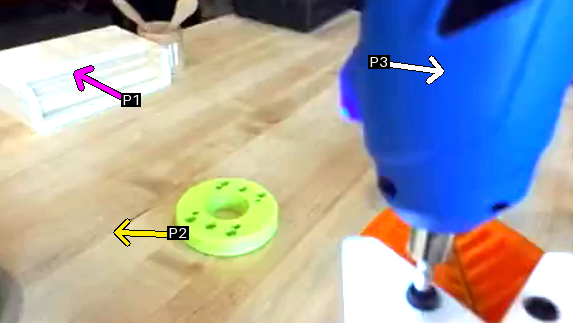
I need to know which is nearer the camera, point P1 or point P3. point P3
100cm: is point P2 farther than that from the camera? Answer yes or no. no
